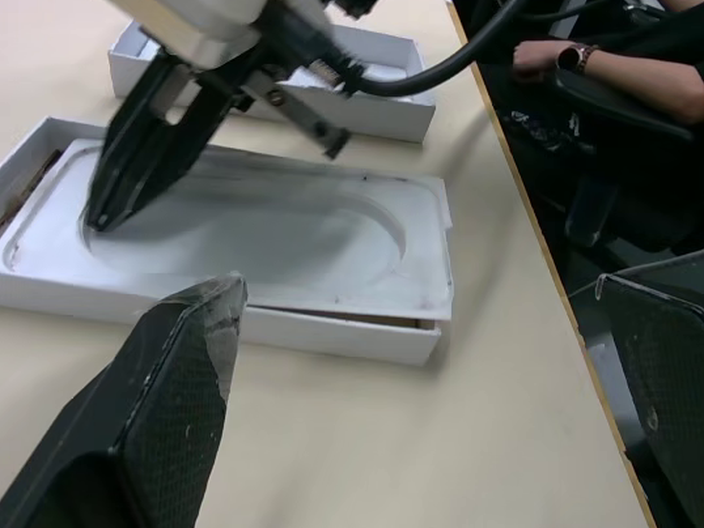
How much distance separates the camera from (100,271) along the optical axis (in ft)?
0.65

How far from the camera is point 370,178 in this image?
0.26 meters

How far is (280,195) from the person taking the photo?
245 millimetres

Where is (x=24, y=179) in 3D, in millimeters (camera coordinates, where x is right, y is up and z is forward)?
(-142, 37, 227)

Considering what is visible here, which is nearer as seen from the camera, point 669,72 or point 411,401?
point 411,401

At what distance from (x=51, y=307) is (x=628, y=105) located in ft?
3.00

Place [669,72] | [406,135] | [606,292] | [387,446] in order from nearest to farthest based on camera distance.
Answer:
[606,292] → [387,446] → [406,135] → [669,72]

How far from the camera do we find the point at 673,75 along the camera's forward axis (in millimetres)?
840

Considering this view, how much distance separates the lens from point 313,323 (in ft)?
0.64

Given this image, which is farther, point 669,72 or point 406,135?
point 669,72

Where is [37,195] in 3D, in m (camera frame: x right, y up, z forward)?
(-0.131, 0.029, 0.217)

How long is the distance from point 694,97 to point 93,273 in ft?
3.15

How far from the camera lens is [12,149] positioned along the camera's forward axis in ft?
0.80

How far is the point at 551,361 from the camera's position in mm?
231

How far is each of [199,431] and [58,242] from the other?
6.21 inches

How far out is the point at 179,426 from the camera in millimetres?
70

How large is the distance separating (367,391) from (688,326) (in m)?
0.14
